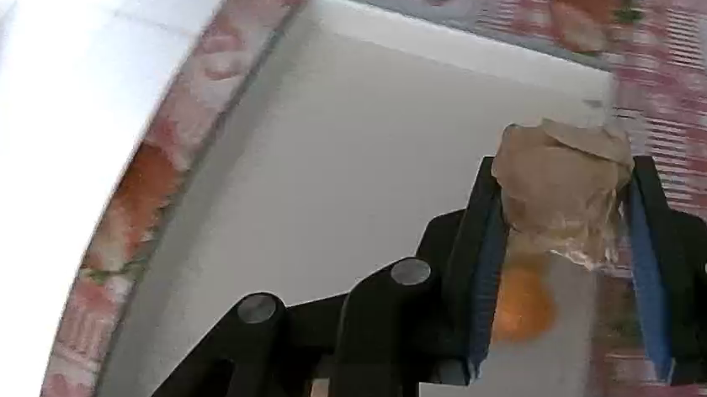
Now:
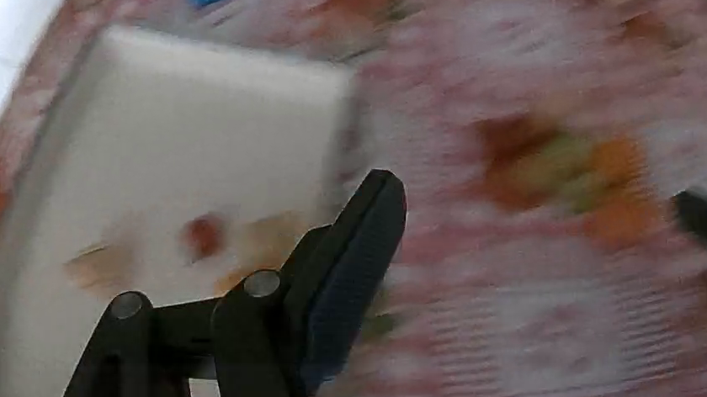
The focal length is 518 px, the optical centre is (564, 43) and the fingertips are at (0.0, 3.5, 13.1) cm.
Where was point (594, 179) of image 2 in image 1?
out of view
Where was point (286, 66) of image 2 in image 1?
[538, 59]
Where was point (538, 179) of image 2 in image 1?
out of view
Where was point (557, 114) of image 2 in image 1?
out of view
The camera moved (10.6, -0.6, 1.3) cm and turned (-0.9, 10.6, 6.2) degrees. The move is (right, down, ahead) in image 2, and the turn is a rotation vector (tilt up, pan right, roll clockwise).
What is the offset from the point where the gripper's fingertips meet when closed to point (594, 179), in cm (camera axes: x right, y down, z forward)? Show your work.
Match in image 1: out of view, so can't triangulate
Depth ≈ 34.1 cm
Right of the camera ≈ 2.1 cm
Down from the camera ≈ 9.2 cm
From the fingertips = (right, down, depth) − fingertips = (2.1, 9.2, 34.1) − (0.0, 3.5, 13.1) = (2.1, 5.7, 21.0) cm
Between the fingers? no
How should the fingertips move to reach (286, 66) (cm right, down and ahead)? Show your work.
Match in image 1: (538, 59)
Lens distortion: too large to triangulate
Depth ≈ 30.3 cm
Right of the camera ≈ -18.1 cm
Down from the camera ≈ 1.5 cm
From the fingertips = (right, down, depth) − fingertips = (-18.1, 1.5, 30.3) − (0.0, 3.5, 13.1) = (-18.1, -2.0, 17.2) cm
Between the fingers? no
